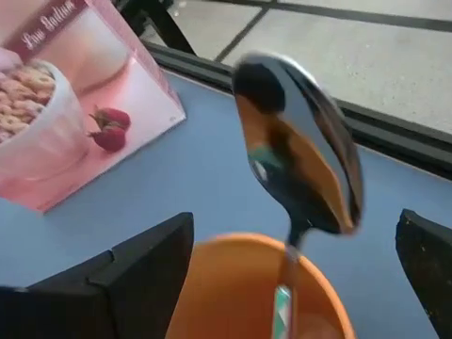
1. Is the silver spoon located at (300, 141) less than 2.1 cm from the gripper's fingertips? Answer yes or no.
no
